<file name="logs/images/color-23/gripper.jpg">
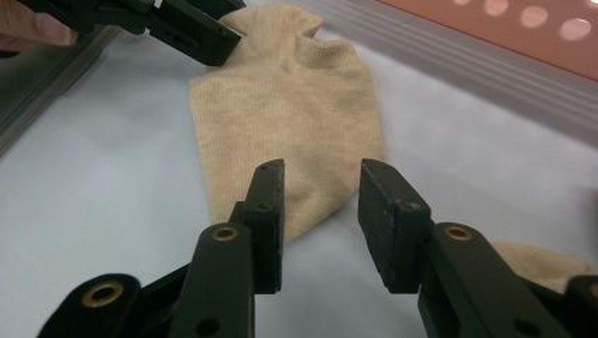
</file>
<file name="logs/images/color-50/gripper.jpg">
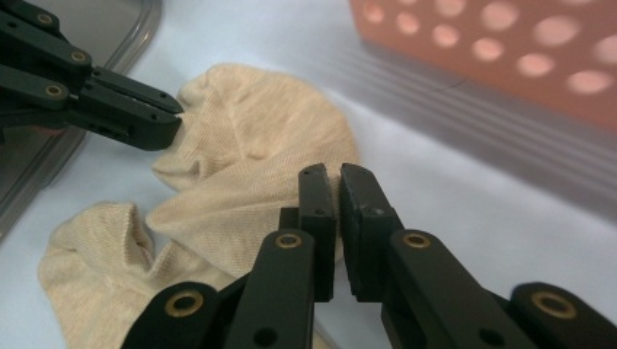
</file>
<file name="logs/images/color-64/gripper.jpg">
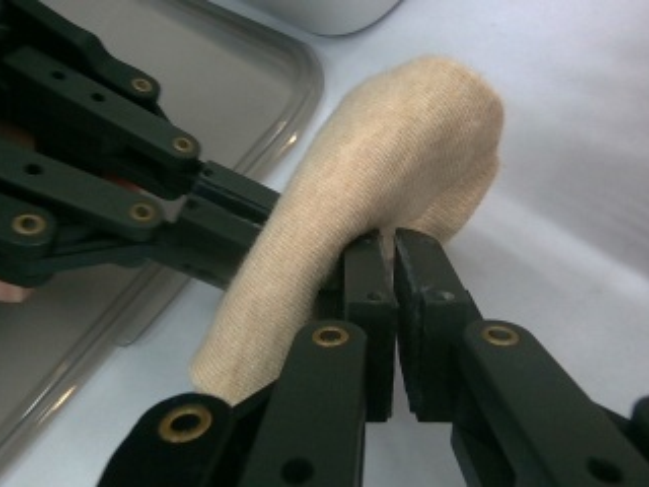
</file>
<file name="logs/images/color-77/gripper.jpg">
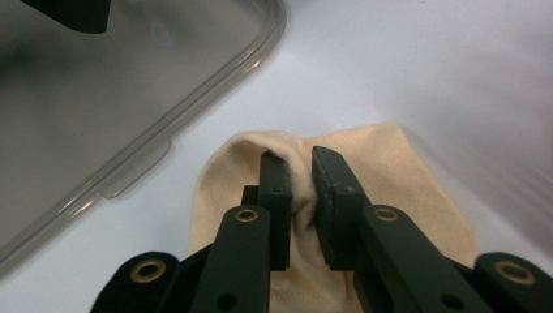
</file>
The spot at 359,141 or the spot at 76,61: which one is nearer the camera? the spot at 359,141
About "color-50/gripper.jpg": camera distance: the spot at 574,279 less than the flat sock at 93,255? yes
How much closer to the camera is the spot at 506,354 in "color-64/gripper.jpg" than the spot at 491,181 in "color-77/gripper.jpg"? 4.2 cm
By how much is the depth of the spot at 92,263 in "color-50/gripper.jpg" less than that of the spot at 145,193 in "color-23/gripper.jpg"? 2.4 cm
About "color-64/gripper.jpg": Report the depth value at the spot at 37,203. roughly 9.9 cm
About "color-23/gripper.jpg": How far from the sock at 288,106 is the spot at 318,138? roughly 2.0 cm
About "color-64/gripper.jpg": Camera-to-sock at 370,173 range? roughly 8.4 cm
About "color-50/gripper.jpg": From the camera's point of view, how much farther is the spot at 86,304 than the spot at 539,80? roughly 3.8 cm
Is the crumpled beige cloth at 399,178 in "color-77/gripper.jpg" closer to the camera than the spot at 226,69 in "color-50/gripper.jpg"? yes
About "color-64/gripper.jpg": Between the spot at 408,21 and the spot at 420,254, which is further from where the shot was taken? the spot at 408,21
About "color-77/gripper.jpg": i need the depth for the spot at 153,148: roughly 14.6 cm
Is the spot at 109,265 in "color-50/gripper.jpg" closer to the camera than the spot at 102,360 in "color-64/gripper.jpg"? yes
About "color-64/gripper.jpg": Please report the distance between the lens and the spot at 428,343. roughly 7.2 cm
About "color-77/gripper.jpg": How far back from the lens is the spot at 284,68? roughly 14.7 cm
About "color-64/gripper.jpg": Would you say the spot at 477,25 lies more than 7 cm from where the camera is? yes
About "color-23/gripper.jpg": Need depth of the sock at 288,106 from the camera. roughly 12.7 cm
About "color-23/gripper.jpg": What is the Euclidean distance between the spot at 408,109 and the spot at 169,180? roughly 12.6 cm
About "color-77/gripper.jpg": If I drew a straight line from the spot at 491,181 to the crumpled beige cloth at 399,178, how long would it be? roughly 4.1 cm
